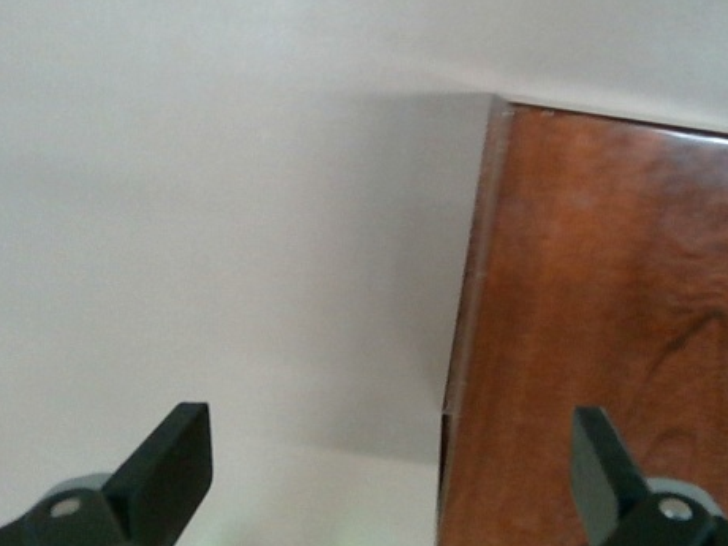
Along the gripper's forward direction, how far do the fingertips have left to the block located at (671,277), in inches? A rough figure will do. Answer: Measured along the approach axis, the fingertips are short of the block located at (671,277) by 9 inches.
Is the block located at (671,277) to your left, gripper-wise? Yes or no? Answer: no
